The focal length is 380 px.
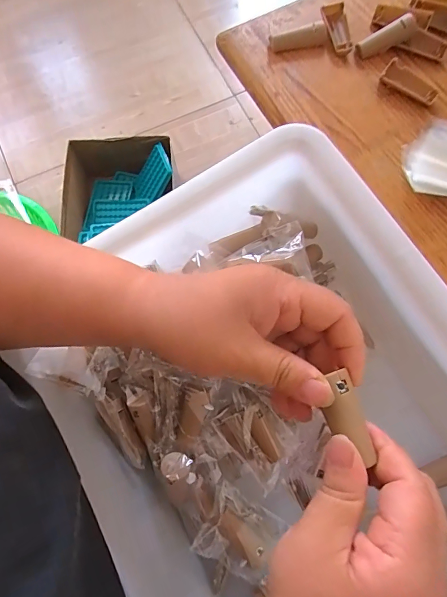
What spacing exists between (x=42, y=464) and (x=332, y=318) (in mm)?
172

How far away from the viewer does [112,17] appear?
3.537 feet

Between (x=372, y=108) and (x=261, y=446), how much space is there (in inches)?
12.04

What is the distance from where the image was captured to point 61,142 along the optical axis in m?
0.95

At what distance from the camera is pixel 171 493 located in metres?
0.33

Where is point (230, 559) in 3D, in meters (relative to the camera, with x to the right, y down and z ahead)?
(0.006, 0.220, 0.317)

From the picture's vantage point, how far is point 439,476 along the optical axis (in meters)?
0.31

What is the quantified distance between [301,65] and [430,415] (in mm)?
333

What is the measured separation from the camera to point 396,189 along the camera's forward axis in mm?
310

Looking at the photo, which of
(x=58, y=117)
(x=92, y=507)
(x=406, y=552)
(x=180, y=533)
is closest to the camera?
(x=406, y=552)

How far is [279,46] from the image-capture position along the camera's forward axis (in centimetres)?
33.9

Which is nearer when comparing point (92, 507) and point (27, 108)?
point (92, 507)

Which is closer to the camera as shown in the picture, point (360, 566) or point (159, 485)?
point (360, 566)

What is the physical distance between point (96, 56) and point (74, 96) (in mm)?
143

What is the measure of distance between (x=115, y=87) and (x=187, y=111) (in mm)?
205

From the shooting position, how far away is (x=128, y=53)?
101.7 cm

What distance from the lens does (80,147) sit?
80.8 cm

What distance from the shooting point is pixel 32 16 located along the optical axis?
1.09m

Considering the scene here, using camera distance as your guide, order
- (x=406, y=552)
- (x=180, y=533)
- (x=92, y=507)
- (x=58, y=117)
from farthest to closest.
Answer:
1. (x=58, y=117)
2. (x=180, y=533)
3. (x=92, y=507)
4. (x=406, y=552)

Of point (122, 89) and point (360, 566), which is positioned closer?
point (360, 566)

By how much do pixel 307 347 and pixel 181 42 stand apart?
104.9 centimetres

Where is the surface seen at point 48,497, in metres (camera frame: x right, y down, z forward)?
(-0.090, 0.102, 0.192)

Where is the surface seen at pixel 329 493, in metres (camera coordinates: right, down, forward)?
(0.052, 0.095, 0.184)
